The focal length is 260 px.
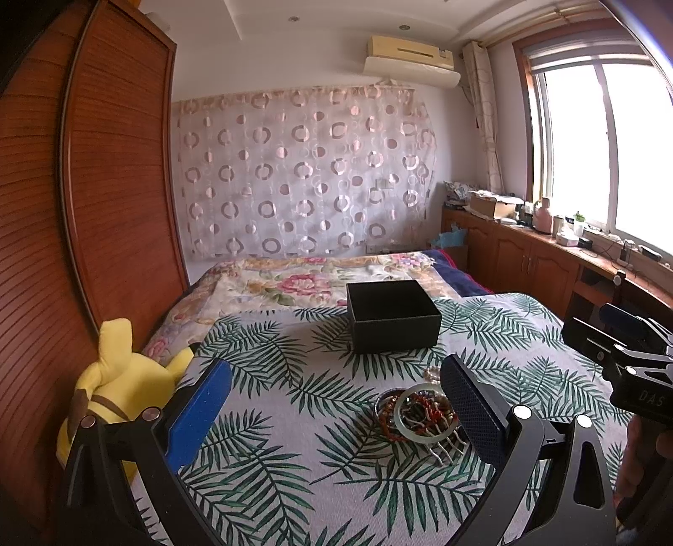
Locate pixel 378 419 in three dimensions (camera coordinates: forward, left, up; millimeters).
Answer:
(247, -45, -142)

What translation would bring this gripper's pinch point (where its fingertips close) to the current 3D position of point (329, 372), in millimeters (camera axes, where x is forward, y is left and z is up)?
(202, 10, -81)

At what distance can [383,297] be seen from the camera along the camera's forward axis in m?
0.46

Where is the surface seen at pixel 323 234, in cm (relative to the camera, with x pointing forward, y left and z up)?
(222.9, 11.7, 45.3)

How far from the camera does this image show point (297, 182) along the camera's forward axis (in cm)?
202.1

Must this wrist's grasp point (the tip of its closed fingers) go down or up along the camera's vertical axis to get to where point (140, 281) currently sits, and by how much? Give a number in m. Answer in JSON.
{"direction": "up", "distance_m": 0.053}

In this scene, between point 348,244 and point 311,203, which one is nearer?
point 311,203

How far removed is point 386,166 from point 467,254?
1019 millimetres

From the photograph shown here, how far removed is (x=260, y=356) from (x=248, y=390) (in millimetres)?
72

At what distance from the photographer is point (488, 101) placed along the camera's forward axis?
1540 mm

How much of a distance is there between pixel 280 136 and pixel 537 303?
2099 millimetres

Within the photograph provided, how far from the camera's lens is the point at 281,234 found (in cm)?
217.9

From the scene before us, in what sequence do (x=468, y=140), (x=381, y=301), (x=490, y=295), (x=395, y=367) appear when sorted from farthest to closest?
(x=468, y=140)
(x=490, y=295)
(x=381, y=301)
(x=395, y=367)

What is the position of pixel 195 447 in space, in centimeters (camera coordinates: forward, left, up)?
(6.8, 5.0, -5.7)

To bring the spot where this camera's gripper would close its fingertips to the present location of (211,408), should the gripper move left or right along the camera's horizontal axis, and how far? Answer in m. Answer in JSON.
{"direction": "left", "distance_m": 0.049}

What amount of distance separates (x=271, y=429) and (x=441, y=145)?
8.285 ft

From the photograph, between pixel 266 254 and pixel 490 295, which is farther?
pixel 266 254

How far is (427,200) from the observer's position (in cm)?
220.9

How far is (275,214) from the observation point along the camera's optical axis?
2101mm

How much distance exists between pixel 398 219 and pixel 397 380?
6.932 ft

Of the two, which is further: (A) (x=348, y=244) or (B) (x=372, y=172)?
(A) (x=348, y=244)

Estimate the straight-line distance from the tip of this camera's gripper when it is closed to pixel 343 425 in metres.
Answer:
0.17

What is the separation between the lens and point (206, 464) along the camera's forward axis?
195mm

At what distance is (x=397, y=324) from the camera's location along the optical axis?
34.2 centimetres

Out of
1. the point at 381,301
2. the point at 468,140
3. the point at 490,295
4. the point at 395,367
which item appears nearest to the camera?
the point at 395,367

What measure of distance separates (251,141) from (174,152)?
72.9 cm

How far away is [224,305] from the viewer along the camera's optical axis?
3.323ft
